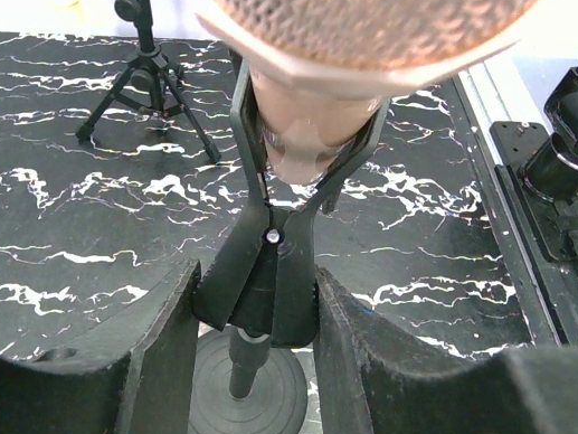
> How far into the scene is the tripod stand @ x=141, y=72, counting from the camera (centimetres)? Answer in JSON.
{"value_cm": 41.8}
> Find the real distance, not the image one, between the tripod stand @ x=141, y=72 and the spot at x=507, y=310. Report lengths in centimetres. Answer in JSON.
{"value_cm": 41.9}
> What depth would a depth sensor at the camera report for the spot at x=507, y=310 (centimetres)? Answer in JSON.
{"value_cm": 42.6}
> Estimate the camera's range to the spot at x=125, y=22. Report lengths in centimetres. Answer in JSON.
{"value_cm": 60.7}
> Checking: how far is the spot at x=67, y=189 from my camera right now (centimetres)? Answer in JSON.
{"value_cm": 44.0}
> Compute the depth of the spot at x=384, y=216 in camera coordinates. Report lengths in centimetres. Answer in JSON.
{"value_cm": 47.1}
> Is the spot at x=546, y=312 in excess of 30cm from the lens? Answer in JSON.
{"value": true}
